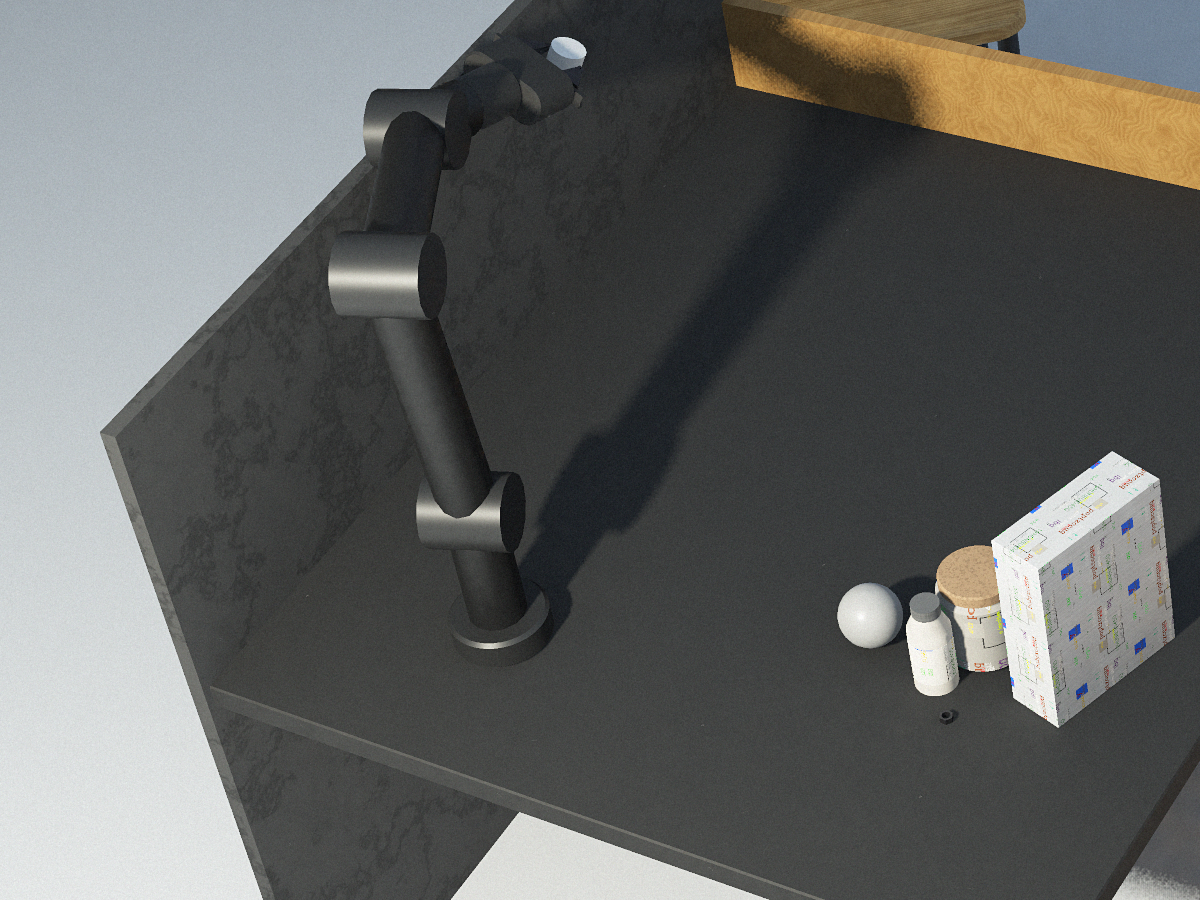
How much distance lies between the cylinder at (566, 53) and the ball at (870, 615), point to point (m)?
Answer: Roughly 0.72 meters.
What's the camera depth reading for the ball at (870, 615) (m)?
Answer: Somewhere near 3.72 meters.
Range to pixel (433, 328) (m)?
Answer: It's 3.55 meters away.
